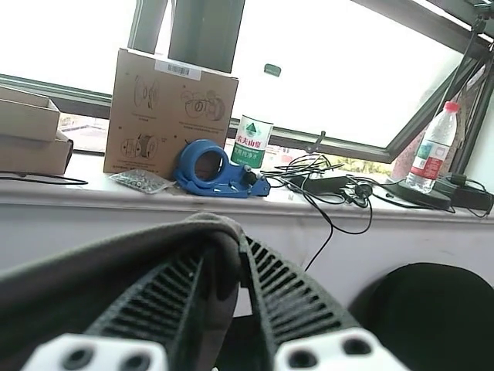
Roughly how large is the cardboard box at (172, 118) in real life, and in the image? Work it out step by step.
Actual size ≈ 16.8 cm
Edges: (111, 110), (227, 125)
Apparent size = √((227 - 111)² + (125 - 110)²) = 117 px
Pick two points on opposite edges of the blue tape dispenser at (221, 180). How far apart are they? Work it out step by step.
Actual size ≈ 12.7 cm
Edges: (180, 153), (245, 197)
Apparent size = √((245 - 180)² + (197 - 153)²) = 78 px
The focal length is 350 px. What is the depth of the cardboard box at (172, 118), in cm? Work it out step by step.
Distance from the camera = focal length × actual size / apparent size = 350 × 16.8 / 117 = 50.3 cm
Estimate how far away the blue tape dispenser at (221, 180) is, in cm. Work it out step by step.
Distance from the camera = focal length × actual size / apparent size = 350 × 12.7 / 78 = 57.0 cm
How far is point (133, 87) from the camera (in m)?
0.486
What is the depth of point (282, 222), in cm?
62.7
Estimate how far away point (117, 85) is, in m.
0.480
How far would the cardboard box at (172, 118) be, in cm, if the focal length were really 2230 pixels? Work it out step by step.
Distance from the camera = focal length × actual size / apparent size = 2230 × 16.8 / 117 = 320.2 cm
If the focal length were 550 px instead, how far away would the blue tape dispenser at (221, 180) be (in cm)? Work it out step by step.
Distance from the camera = focal length × actual size / apparent size = 550 × 12.7 / 78 = 89.6 cm
